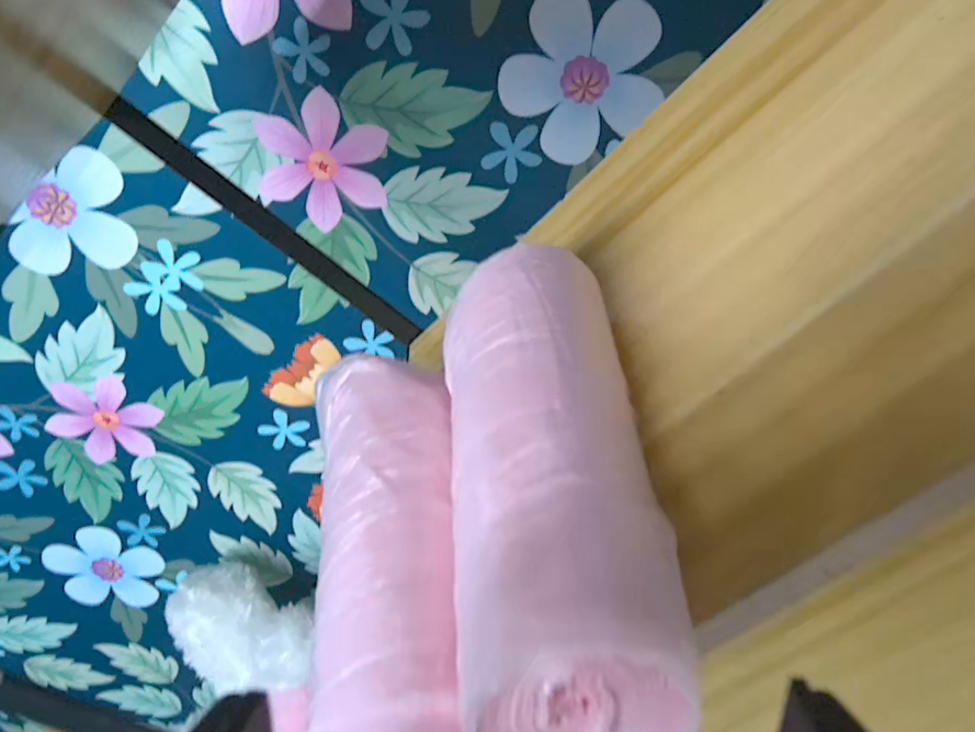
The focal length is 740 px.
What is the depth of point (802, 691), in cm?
8.4
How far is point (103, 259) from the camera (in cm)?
43.1
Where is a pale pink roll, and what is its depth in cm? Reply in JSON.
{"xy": [581, 665], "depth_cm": 12.8}
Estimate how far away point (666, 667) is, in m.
0.128
